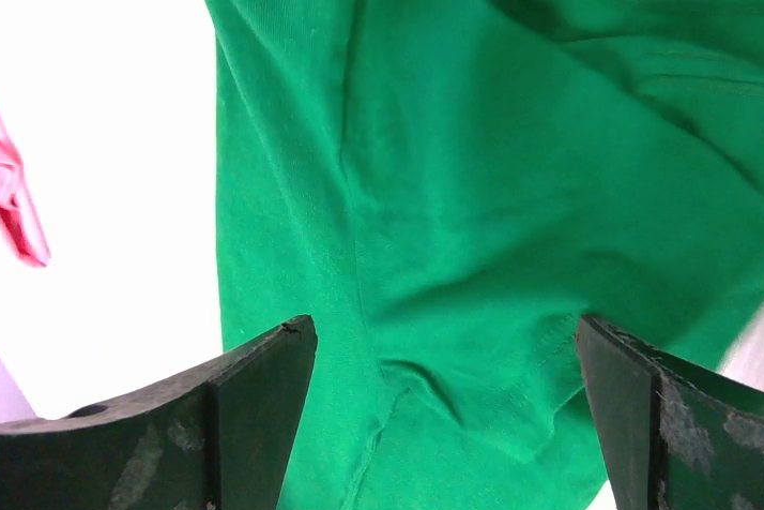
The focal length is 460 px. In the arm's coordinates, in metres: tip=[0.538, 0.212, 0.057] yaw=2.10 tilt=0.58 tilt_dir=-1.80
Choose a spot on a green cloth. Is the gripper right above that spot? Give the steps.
Green cloth: pixel (510, 165)
Spot straight below the gripper: (478, 276)
Error right in the image ≈ 0.009 m
Error up in the image ≈ 0.042 m
Image right, in the arm's axes = (cos(yaw), sin(yaw)) = (cos(2.10), sin(2.10)) = (-0.505, 0.863)
Image up, in the arm's axes = (-sin(yaw), cos(yaw)) = (-0.863, -0.505)
Move = error right × image right + error up × image up = 0.009 × (-0.505, 0.863) + 0.042 × (-0.863, -0.505) = (-0.041, -0.013) m
New position = tip + move = (0.538, 0.212) + (-0.041, -0.013) = (0.497, 0.199) m
Distance to move = √((-0.041)² + (-0.013)²) = 0.043 m
Lined up (within 0.02 m)? 0.043 ≥ 0.02, so no
